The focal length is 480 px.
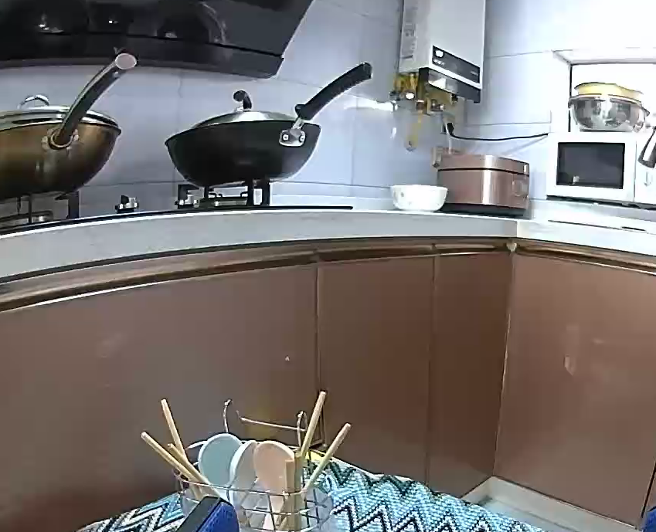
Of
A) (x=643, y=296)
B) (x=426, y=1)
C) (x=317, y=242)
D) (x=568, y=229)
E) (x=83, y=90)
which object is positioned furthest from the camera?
(x=426, y=1)

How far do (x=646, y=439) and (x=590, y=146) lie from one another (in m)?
1.02

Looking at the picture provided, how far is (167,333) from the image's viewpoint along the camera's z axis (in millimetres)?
586

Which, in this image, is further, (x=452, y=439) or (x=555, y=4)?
(x=555, y=4)

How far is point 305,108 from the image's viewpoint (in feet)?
2.72

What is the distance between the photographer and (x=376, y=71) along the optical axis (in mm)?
1532

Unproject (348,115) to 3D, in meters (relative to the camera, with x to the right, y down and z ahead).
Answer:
(0.048, -0.486, 1.486)

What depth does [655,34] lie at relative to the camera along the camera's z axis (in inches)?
48.78

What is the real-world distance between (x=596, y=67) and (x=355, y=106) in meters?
0.89

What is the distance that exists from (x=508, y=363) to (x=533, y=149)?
89.2cm

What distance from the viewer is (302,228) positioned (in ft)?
2.31

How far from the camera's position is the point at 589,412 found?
0.96 metres

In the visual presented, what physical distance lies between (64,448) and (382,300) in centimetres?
57.1

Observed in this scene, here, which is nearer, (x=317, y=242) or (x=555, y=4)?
(x=317, y=242)

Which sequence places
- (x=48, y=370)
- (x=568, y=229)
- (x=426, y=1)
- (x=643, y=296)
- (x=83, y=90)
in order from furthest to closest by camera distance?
1. (x=426, y=1)
2. (x=568, y=229)
3. (x=643, y=296)
4. (x=83, y=90)
5. (x=48, y=370)

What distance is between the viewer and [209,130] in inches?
33.09

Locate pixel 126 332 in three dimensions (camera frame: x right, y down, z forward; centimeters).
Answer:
(-25.2, 6.9, 54.9)

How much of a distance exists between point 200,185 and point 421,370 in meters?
0.59

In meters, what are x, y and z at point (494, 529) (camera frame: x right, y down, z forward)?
(0.176, 0.289, 0.444)

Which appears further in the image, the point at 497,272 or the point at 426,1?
the point at 426,1

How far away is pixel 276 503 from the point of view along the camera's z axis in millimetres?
368

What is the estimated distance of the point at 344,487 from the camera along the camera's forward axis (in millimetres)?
553

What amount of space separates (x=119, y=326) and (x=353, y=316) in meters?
0.40
